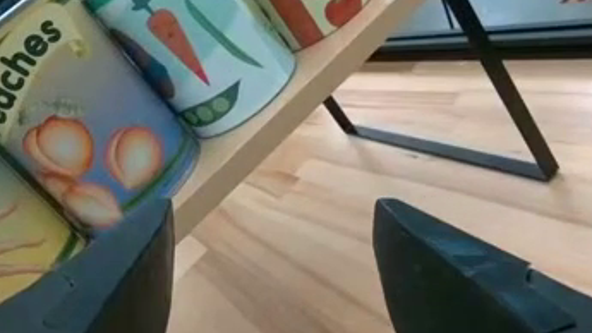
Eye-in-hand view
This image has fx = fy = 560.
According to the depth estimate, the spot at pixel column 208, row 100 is 24.1 cm from the camera.
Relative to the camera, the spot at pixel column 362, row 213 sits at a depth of 40.8 cm.
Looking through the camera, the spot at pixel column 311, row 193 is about 46.8 cm away.
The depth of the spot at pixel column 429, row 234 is 9.1 cm.
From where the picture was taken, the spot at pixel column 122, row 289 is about 7.1 cm away.
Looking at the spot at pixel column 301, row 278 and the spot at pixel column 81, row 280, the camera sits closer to the spot at pixel column 81, row 280.
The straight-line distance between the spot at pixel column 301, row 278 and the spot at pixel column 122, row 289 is 32.9 cm.
